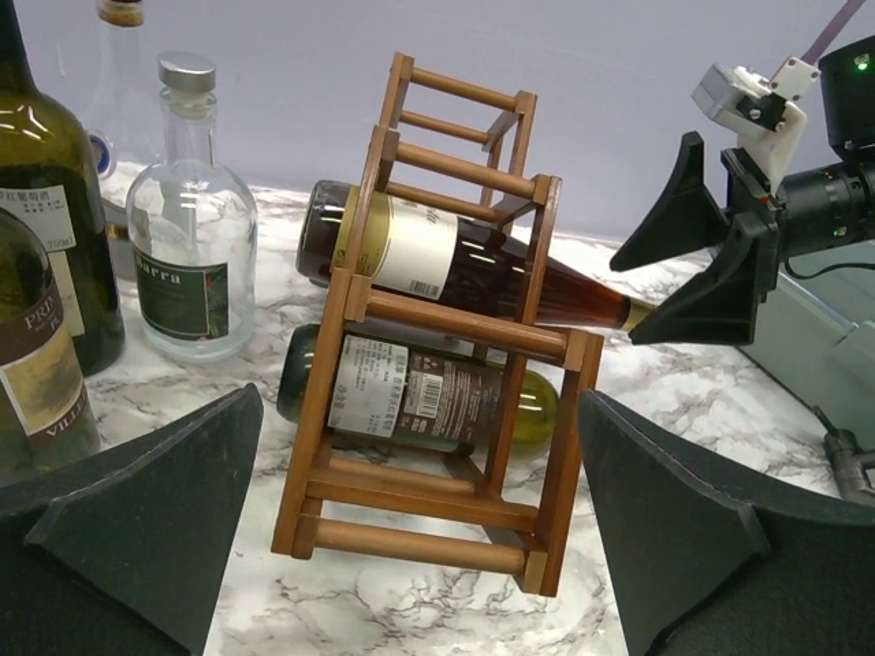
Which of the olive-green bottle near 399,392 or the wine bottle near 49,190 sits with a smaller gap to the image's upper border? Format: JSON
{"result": "the wine bottle"}
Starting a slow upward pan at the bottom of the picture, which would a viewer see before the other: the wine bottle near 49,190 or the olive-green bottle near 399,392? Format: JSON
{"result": "the olive-green bottle"}
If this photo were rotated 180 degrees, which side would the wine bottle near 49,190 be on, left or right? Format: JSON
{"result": "right"}
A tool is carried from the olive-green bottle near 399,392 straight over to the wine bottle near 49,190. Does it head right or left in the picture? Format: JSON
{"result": "left"}
